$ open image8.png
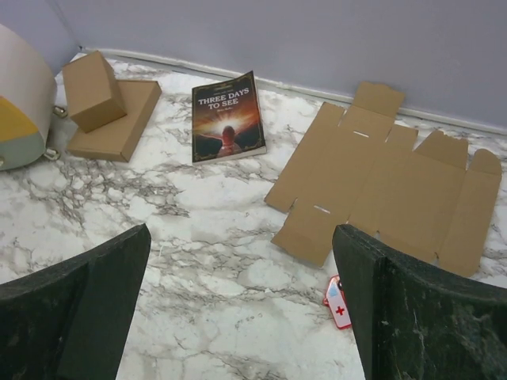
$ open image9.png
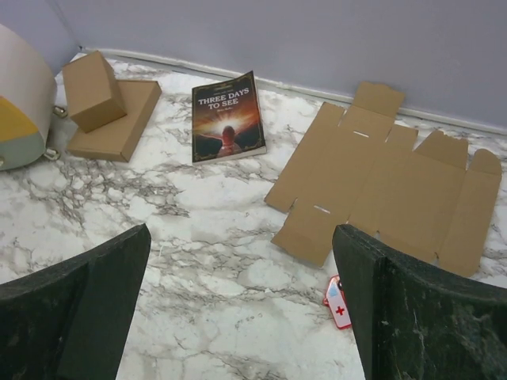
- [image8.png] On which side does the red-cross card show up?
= right
